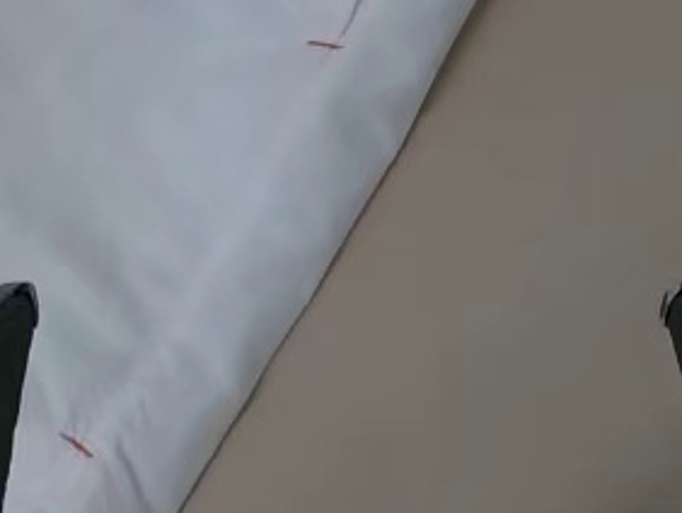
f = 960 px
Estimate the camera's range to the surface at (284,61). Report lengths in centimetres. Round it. 21 centimetres from the camera.
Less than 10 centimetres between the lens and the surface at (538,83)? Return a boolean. False
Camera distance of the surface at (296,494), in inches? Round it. About 7 inches.
